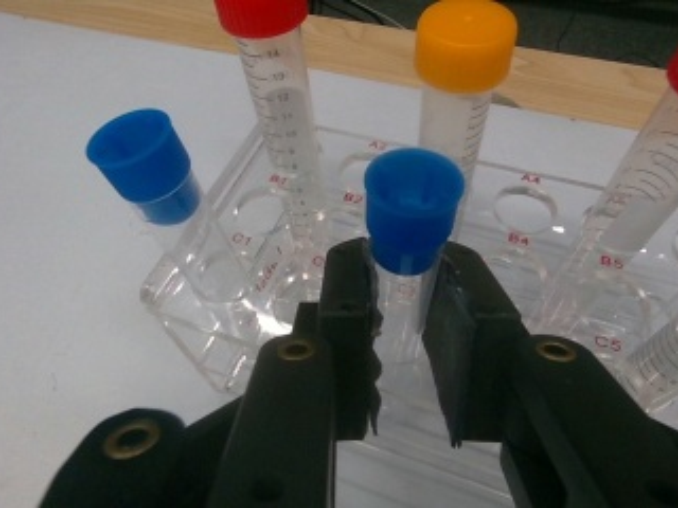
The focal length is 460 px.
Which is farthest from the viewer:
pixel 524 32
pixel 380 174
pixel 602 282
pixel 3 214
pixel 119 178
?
pixel 524 32

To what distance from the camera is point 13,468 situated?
6.57 inches

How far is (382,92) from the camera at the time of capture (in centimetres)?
27.8

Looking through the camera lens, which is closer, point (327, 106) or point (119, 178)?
point (119, 178)

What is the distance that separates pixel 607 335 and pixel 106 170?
115mm

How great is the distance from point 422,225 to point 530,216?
3.05 inches

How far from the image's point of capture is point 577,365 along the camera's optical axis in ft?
0.218

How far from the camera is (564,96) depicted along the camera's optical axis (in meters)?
0.294

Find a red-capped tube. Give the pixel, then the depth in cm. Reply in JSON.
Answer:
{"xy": [270, 73], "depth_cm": 11.5}

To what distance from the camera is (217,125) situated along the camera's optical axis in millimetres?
269

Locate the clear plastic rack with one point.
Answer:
(219,316)

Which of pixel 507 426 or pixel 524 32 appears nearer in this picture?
pixel 507 426

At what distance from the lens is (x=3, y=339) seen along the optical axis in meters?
0.197

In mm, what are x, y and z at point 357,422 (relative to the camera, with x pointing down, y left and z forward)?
(29, -3, 81)

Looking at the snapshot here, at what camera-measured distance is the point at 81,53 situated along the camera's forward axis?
0.321m

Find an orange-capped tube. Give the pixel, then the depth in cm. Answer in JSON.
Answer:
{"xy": [462, 64], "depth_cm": 9.3}

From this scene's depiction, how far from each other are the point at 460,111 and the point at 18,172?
25.5 centimetres

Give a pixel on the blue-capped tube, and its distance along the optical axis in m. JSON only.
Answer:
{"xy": [412, 227], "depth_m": 0.065}

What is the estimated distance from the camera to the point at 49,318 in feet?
0.663

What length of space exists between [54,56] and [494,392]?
0.368 metres

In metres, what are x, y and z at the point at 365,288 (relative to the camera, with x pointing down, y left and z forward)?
(0.006, -0.005, 0.080)
